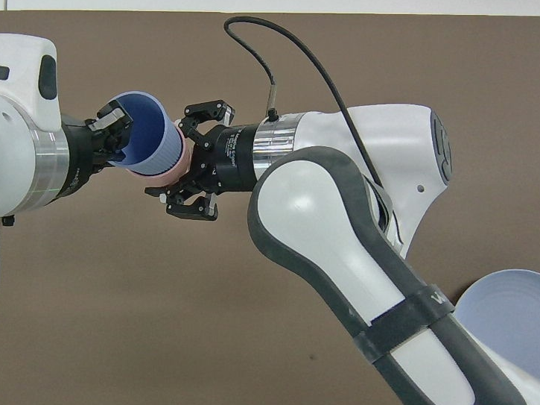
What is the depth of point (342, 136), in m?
0.46
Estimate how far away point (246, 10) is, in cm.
90.6
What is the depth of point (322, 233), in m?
0.37
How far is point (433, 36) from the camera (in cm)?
89.5
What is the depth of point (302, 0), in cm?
91.0
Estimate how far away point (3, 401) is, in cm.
81.6
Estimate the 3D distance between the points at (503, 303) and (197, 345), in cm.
50.9
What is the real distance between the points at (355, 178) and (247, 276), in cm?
48.8
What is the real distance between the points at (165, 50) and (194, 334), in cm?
49.0
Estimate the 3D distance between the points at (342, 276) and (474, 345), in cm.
9.2
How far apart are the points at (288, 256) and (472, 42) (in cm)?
72.8
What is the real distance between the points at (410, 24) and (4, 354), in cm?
89.2
